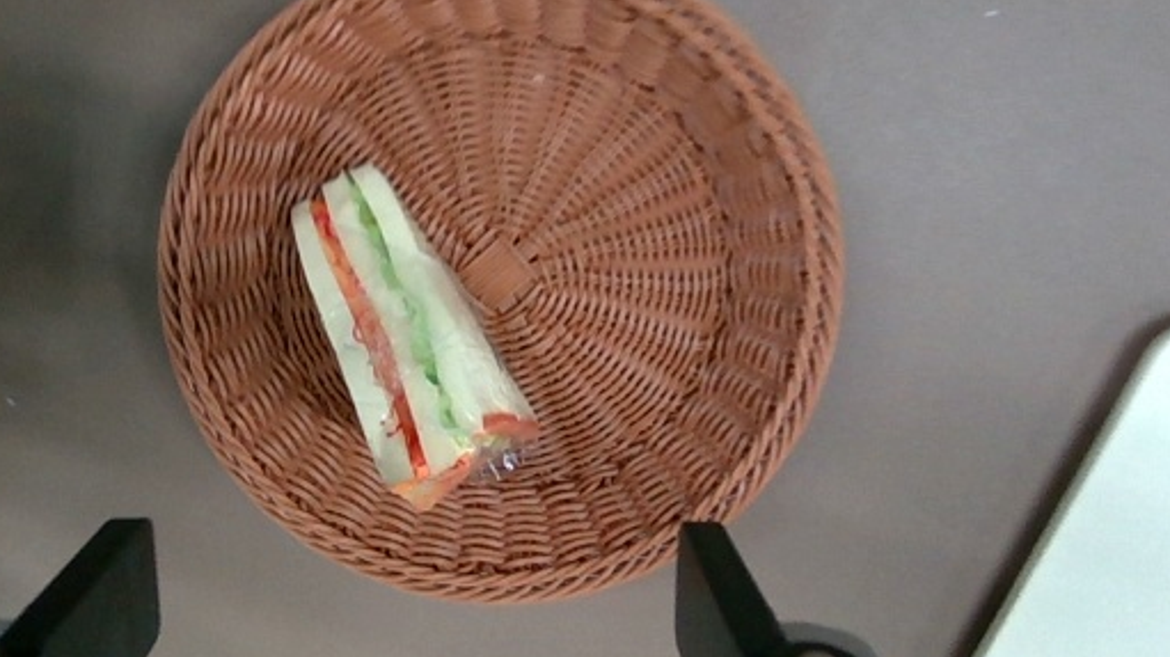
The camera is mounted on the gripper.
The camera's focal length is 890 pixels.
### Does the sandwich surpass 0.037 m in width? Answer yes or no.
yes

### what is distance of the basket to the camera
Give it in meters.
0.401

### What's the camera's distance to the sandwich in meters?
0.345

